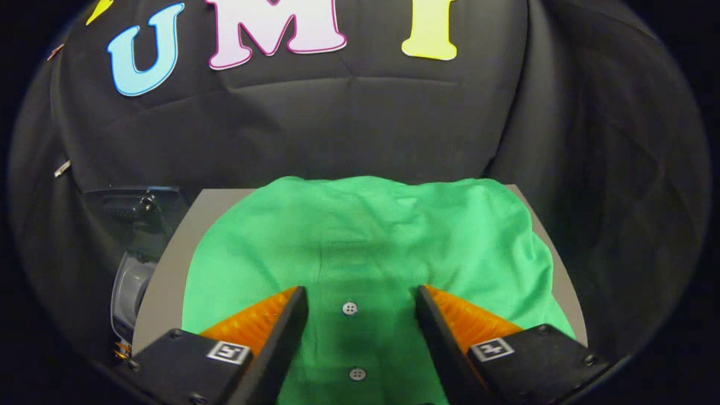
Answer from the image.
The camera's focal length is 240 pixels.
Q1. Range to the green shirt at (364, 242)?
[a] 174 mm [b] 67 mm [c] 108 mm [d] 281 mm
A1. [a]

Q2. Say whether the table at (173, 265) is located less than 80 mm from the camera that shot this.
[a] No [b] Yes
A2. [a]

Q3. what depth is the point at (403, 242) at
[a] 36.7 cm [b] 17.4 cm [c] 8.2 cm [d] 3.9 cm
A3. [b]

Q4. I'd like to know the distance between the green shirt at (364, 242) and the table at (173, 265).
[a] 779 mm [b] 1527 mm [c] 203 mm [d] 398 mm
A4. [c]

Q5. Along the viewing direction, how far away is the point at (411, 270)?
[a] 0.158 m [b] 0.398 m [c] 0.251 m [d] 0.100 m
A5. [a]

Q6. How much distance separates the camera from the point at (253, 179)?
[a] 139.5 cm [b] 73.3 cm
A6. [b]

